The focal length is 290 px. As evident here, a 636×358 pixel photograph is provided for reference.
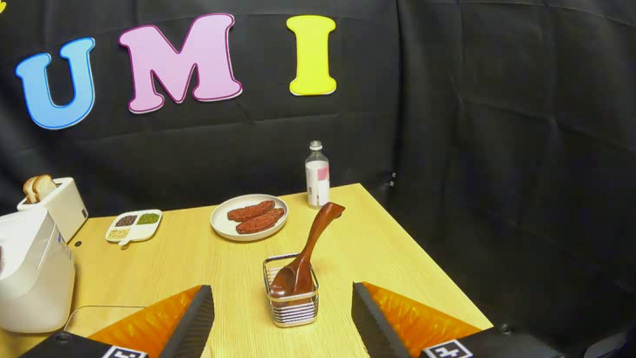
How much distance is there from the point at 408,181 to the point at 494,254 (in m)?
0.47

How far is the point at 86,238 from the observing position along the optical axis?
1.868 feet

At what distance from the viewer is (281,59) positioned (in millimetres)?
809

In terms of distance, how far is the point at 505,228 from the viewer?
2.359ft

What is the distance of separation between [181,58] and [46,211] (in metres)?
0.61

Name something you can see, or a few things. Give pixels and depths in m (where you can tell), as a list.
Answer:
- white toaster (55, 203): 0.493 m
- divided white dish (135, 226): 0.635 m
- wooden spoon (311, 249): 0.414 m
- small bottle (316, 175): 0.708 m
- round plate (249, 217): 0.692 m
- wire chopstick holder (292, 291)

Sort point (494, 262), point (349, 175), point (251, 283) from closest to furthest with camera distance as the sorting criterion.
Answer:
point (251, 283) → point (494, 262) → point (349, 175)

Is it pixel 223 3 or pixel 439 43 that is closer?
pixel 223 3

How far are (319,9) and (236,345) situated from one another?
1050 mm

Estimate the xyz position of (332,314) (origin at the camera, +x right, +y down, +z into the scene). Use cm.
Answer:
(3.1, 25.1, 40.8)

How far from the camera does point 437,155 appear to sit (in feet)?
3.02

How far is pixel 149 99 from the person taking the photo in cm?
69.6

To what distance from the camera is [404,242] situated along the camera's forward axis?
581 millimetres

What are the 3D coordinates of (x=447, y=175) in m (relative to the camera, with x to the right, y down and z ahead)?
(0.451, -0.010, 0.897)

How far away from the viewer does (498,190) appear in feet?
2.41

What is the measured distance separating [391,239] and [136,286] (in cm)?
55.3

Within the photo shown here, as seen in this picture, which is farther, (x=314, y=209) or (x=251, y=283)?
(x=314, y=209)

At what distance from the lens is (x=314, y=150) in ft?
2.31
